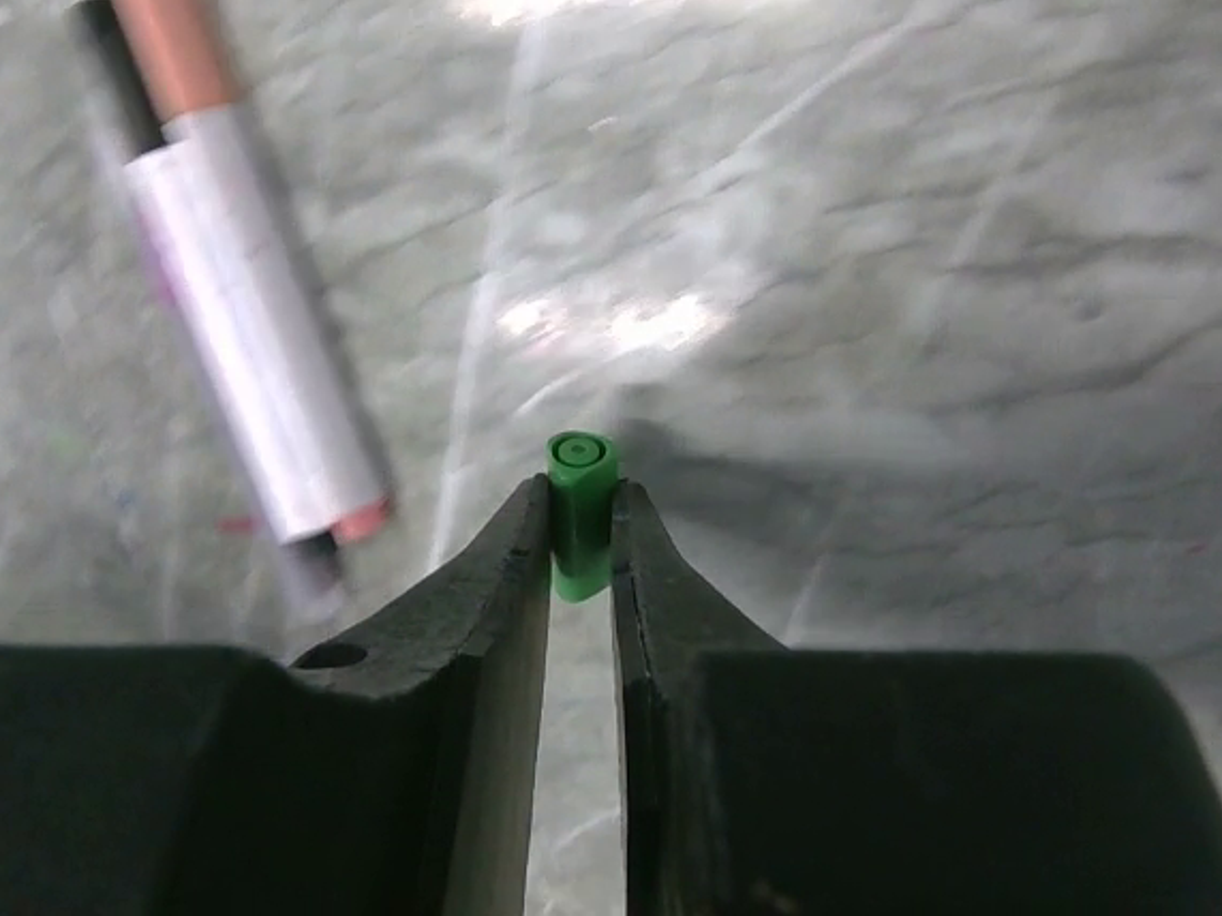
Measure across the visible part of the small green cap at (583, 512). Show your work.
True size ≈ 3.0 cm
Edge pixels: (583, 433), (583, 600)
Size in the image = 600 − 433 = 167 px
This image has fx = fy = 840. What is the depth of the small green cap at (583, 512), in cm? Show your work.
Distance from the camera = focal length × true size / size in the image = 840 × 3.0 / 167 = 15.1 cm
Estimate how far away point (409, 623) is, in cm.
8.4
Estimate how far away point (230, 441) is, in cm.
20.1
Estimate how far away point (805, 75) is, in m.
0.120
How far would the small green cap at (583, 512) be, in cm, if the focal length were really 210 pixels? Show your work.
Distance from the camera = focal length × true size / size in the image = 210 × 3.0 / 167 = 3.8 cm
